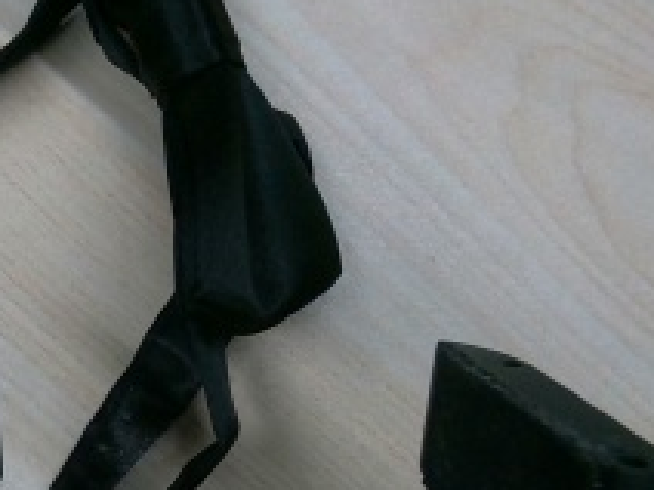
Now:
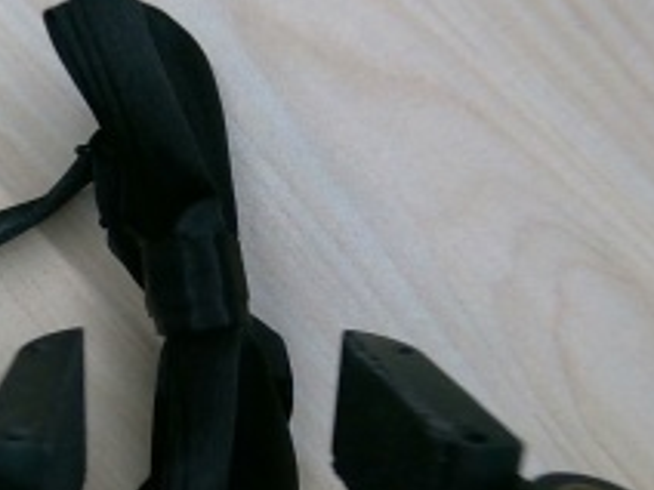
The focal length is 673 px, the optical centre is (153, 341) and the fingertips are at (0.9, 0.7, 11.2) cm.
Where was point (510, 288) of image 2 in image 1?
[519, 118]
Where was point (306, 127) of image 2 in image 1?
out of view
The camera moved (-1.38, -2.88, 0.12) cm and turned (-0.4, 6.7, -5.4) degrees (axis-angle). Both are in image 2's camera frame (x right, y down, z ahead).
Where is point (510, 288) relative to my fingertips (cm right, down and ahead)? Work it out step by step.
In image 1: (519, 118)
Lens distortion: small
Without the rotation = (519, 118) rotated by (0.4, -6.7, 5.4) degrees = (442, 155)
Disparity in y = 155 - 288 = -133 px
Pixels from centre = 155 - 341 = -186 px
Depth = (focal length · move down - pixels from centre · move ahead) / disparity = (673 · (-2.88) - (-186) · 0.12) / (-133) = (-1938.24 - (-22.32)) / (-133) = -1915.92 / (-133) = 14.4 cm
Right of the camera = (x - centre x) · depth / focal length = (510 - 153) · 14.4 / 673 = 7.6 cm
Down from the camera = (y - centre y) · depth / focal length = (288 - 341) · 14.4 / 673 = -1.1 cm
Offset = (right, down, depth) - fingertips = (7.6, -1.1, 14.4) - (0.9, 0.7, 11.2) = (6.7, -1.8, 3.2) cm
If I closed now, would that point be between the fingertips? no
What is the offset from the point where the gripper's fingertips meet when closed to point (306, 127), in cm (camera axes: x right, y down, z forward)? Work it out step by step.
In image 1: out of view, so can't triangulate
Estimated depth ≈ 13.9 cm
Right of the camera = (x - centre x) · depth / focal length = (306 - 153) · 13.9 / 673 = 3.2 cm
Down from the camera = (y - centre y) · depth / focal length = (127 - 341) · 13.9 / 673 = -4.4 cm
Offset = (right, down, depth) - fingertips = (3.2, -4.4, 13.9) - (0.9, 0.7, 11.2) = (2.3, -5.1, 2.7) cm
If I closed now, would that point be between the fingertips? no
